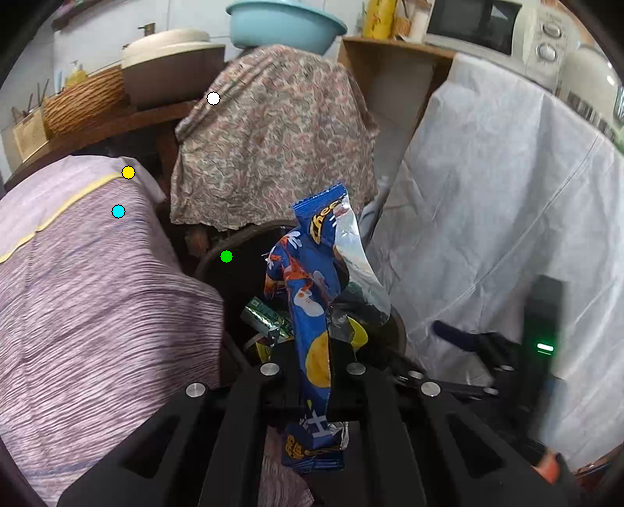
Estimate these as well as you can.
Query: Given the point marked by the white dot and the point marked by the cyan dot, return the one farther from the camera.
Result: The point marked by the white dot.
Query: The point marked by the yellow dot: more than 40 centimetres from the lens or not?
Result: No.
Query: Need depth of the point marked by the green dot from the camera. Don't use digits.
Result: Thirty-six centimetres.
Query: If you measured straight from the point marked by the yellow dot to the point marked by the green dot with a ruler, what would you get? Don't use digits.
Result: Twenty centimetres.
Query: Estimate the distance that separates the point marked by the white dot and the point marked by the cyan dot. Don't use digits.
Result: Thirty-nine centimetres.
